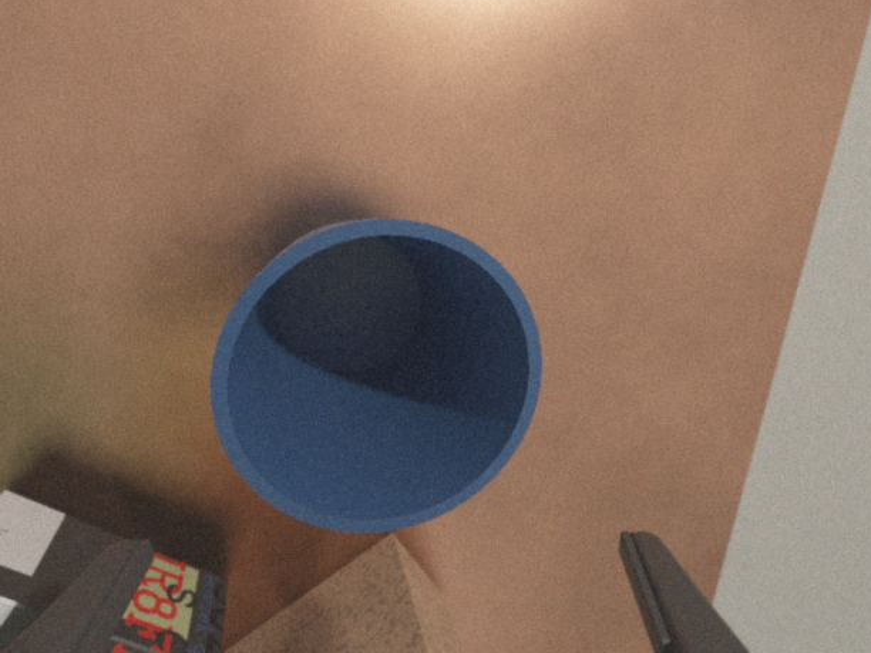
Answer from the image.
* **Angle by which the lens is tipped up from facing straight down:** 21 degrees
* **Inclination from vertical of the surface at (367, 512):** 7 degrees
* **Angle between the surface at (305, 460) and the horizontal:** 83 degrees
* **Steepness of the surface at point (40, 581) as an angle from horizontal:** 90 degrees
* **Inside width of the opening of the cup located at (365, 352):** 0.070 m
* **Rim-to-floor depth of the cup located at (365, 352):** 0.076 m
